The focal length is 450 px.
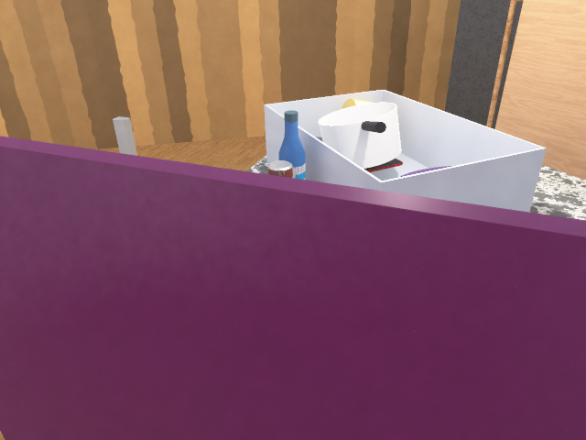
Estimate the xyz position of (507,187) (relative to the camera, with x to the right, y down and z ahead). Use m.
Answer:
(0.445, -0.067, 0.923)

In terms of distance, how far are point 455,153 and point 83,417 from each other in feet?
3.29

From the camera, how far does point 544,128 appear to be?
1.06m

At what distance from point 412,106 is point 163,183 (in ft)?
3.59

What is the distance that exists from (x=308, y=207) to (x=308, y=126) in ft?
3.60

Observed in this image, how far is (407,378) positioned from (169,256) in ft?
0.66

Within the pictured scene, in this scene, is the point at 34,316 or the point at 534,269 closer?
the point at 534,269

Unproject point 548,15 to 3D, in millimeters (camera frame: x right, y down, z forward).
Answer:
(571, -457, 995)

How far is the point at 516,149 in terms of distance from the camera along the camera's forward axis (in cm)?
98.0

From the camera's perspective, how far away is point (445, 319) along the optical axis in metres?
0.28

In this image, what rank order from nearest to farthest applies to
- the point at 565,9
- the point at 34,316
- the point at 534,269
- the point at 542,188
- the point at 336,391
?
1. the point at 534,269
2. the point at 336,391
3. the point at 34,316
4. the point at 565,9
5. the point at 542,188

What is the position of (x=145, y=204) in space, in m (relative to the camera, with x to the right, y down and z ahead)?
(-0.113, -0.012, 0.340)

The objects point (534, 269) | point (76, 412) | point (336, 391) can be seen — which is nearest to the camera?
point (534, 269)

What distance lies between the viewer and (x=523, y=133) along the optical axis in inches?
43.89

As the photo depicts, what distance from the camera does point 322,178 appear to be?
100.3 cm

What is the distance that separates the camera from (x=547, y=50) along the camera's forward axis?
3.336 feet

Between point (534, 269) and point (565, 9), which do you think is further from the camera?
point (565, 9)

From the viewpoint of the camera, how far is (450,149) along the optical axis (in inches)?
46.22

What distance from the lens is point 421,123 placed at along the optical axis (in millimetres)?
1258

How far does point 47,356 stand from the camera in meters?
0.51

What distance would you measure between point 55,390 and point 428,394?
1.492 feet

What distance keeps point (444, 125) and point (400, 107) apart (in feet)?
0.64
